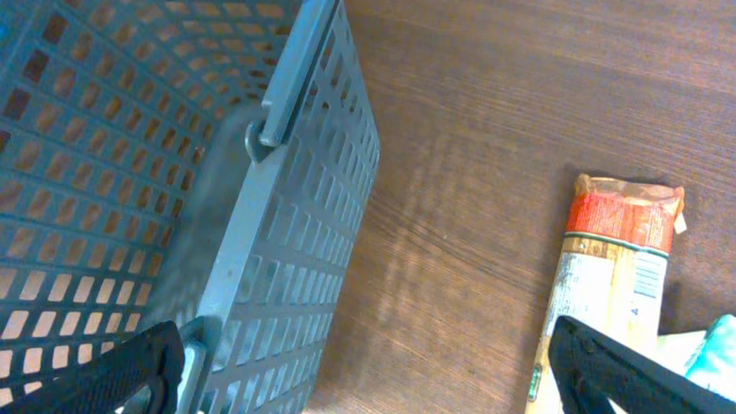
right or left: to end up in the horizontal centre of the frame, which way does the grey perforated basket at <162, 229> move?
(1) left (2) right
(2) right

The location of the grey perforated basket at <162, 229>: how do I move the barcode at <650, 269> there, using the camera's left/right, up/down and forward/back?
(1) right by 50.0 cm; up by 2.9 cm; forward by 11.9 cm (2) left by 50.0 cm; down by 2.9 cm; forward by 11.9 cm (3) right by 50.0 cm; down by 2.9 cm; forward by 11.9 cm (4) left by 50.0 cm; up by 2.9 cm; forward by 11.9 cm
(4) left by 50.0 cm; up by 2.9 cm; forward by 11.9 cm

